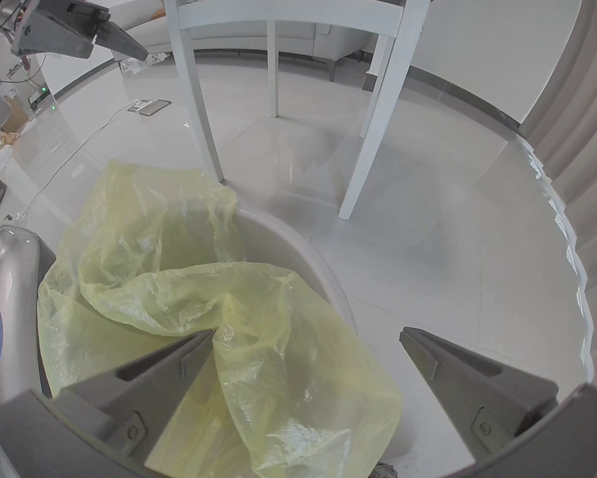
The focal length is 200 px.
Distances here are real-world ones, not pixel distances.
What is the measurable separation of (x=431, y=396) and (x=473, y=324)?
18.5 centimetres

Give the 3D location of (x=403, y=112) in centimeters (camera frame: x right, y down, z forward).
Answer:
(50.0, -60.4, 79.4)

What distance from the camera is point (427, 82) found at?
3.786ft

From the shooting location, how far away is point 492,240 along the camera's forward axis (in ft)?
1.469

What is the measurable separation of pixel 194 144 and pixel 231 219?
59.7cm

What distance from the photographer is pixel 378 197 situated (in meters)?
0.498

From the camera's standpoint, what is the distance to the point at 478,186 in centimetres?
56.4

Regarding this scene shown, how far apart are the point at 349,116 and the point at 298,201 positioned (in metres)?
0.507

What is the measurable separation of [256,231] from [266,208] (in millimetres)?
319

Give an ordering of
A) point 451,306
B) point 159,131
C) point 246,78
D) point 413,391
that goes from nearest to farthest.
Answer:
1. point 413,391
2. point 451,306
3. point 159,131
4. point 246,78

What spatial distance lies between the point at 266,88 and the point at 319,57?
0.333 metres

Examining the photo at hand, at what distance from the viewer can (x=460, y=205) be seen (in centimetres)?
50.6

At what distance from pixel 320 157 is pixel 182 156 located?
428 millimetres

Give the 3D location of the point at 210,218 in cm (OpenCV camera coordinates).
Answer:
(-6.5, -1.5, 14.2)

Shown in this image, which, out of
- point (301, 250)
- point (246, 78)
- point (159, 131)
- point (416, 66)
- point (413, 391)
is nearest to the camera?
point (301, 250)

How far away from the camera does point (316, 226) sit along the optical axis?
44.5 centimetres

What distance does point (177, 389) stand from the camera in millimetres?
61

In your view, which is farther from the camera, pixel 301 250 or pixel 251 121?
pixel 251 121

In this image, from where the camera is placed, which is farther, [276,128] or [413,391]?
[276,128]

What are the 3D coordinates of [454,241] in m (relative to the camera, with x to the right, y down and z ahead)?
(0.405, 0.009, 0.441)

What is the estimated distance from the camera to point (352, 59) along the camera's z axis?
4.227ft

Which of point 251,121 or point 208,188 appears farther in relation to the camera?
point 251,121

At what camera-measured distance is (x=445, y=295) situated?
370mm
